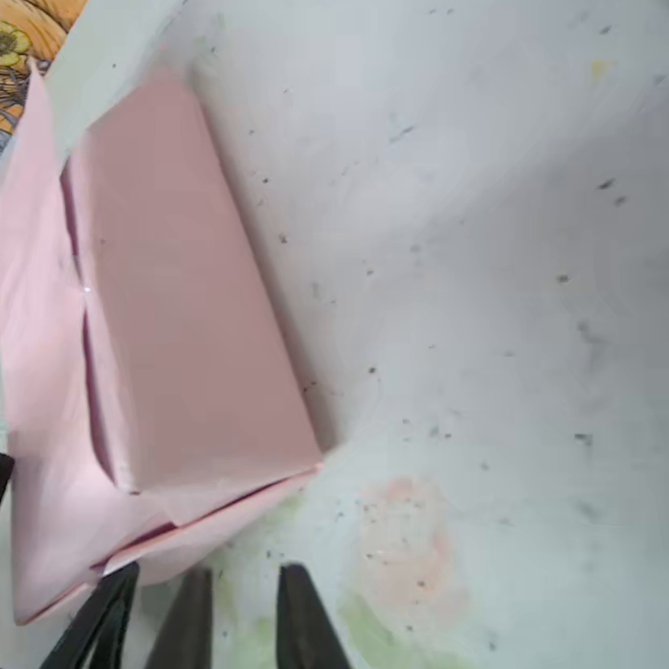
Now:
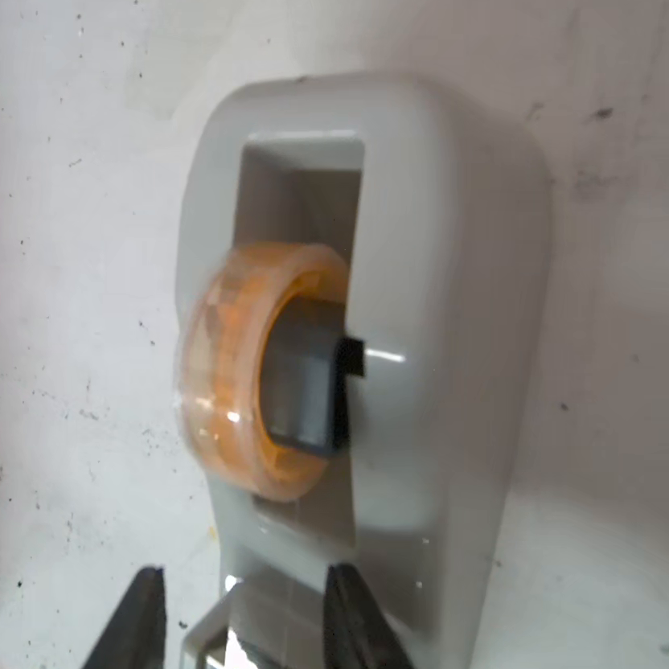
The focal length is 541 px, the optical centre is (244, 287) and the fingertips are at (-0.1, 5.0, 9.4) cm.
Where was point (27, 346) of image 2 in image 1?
[314, 154]
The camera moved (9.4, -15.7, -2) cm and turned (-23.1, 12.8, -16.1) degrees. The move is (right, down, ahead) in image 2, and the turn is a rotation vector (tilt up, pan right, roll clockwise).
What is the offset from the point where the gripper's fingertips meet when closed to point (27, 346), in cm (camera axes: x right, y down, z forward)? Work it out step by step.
In image 1: (314, 154)
Lens distortion: small
Corrected for the turn = (314, 154) rotated by (23.1, -12.8, 16.1) degrees = (270, -99)
Shift in y = -99 - 346 = -445 px
Pixels from centre = -99 - 287 = -386 px
Depth = (focal length * move down - pixels from centre * move ahead) / shift = (541 * (-15.7) - (-386) * (-2)) / (-445) = (-8493.7 - 772) / (-445) = -9265.7 / (-445) = 20.8 cm
Right of the camera: about -8.3 cm
Down from the camera: about 2.1 cm
Offset = (right, down, depth) - fingertips = (-8.3, 2.1, 20.8) - (-0.1, 5.0, 9.4) = (-8.2, -2.9, 11.4) cm
Is that point where the fingertips would close? no
